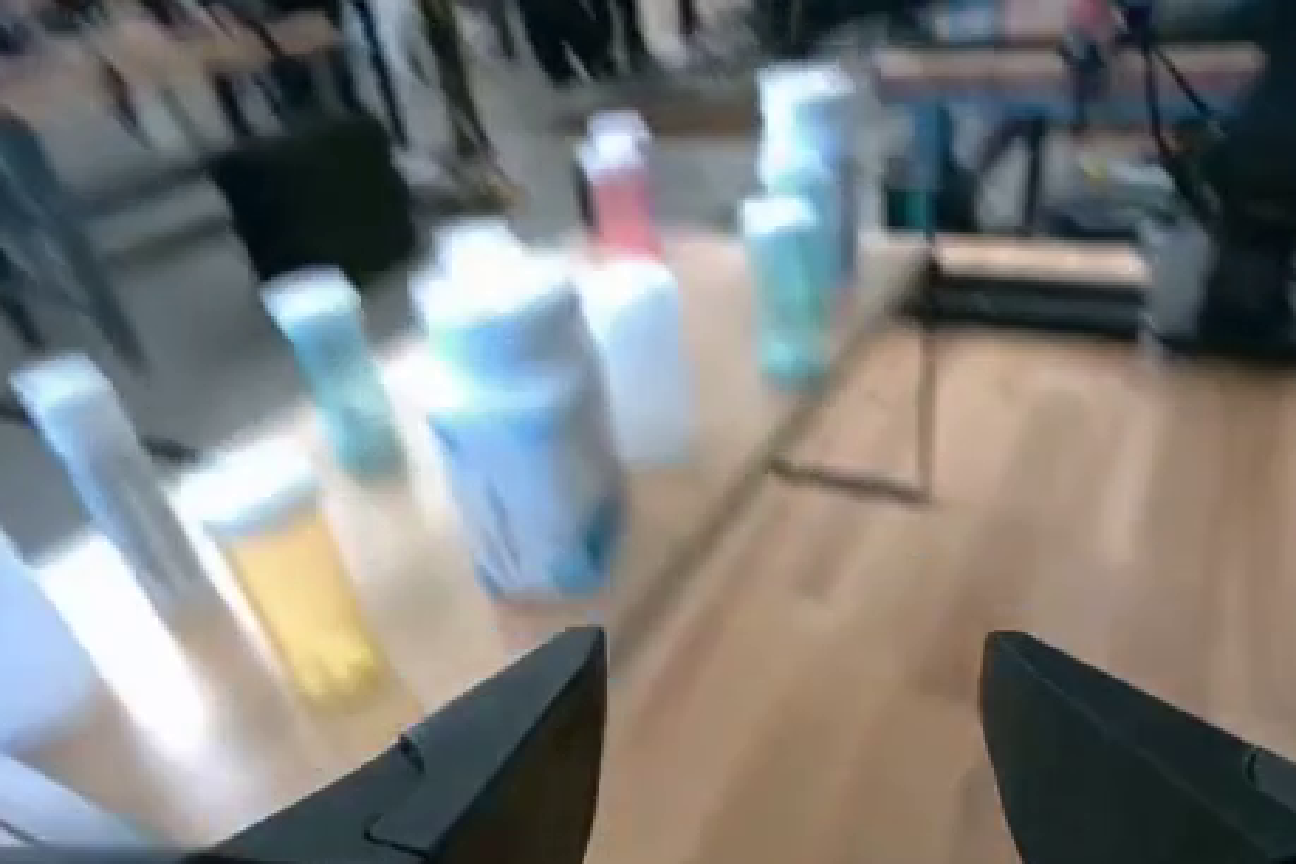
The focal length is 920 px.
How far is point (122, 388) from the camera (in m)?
2.744
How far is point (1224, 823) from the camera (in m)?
0.063
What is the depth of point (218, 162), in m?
2.871
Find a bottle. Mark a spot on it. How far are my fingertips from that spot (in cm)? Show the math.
Where the fingertips would meet: pixel (813, 676), depth ≈ 11.0 cm
Bottle: pixel (60, 385), depth ≈ 22.7 cm
Forward = object depth − fingertip depth = 22.7 − 11.0 = 11.7 cm
Right of the fingertips ≈ -17.8 cm
Down from the fingertips ≈ -5.2 cm
Total distance = √(forward² + right² + down²) = √(11.7² + (-17.8)² + (-5.2)²) = 21.9 cm
